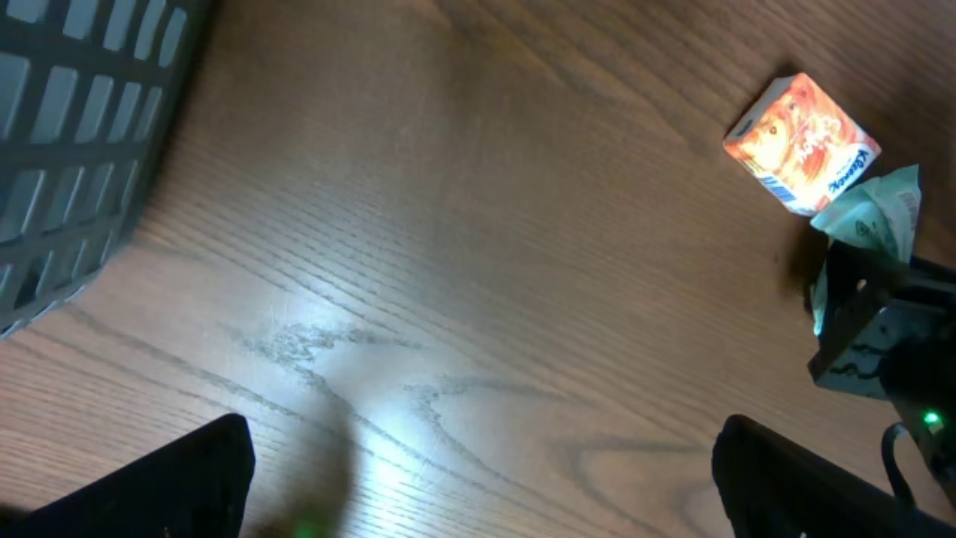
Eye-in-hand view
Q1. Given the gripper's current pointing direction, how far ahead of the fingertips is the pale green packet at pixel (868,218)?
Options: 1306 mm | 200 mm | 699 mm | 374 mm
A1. 200 mm

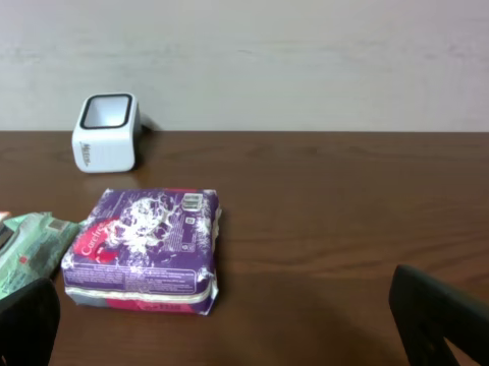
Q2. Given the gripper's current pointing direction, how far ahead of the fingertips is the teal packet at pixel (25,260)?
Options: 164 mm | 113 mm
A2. 164 mm

